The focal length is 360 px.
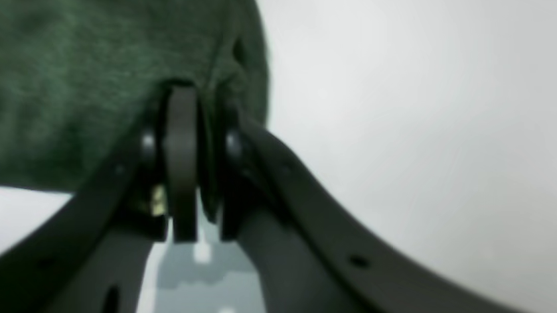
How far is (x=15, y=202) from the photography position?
0.532 ft

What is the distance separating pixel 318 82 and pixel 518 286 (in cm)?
11.9

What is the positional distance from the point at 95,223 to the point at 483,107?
0.525ft

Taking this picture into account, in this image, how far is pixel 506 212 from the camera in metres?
0.169

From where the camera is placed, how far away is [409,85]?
0.166 m

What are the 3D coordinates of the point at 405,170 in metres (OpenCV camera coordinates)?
(0.054, 0.006, 0.169)

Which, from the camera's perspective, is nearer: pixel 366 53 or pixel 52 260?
pixel 52 260

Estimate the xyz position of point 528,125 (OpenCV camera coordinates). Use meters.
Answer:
(0.101, -0.013, 0.166)

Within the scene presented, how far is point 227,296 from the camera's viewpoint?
0.566ft

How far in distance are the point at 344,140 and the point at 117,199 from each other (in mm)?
117

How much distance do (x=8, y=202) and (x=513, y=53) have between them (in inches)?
9.37

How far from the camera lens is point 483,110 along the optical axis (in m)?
0.166

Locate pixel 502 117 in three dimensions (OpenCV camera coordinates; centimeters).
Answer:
(9.2, -1.7, 16.6)

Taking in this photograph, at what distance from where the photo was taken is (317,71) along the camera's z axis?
16.7 cm

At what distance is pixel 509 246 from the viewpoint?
170mm

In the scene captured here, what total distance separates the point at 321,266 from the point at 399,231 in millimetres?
119

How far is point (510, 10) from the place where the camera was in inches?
6.43

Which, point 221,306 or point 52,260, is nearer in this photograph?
point 52,260

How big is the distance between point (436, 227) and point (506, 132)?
48 mm

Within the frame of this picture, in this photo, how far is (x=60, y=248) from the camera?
0.057 m

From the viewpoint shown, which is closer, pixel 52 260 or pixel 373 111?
pixel 52 260
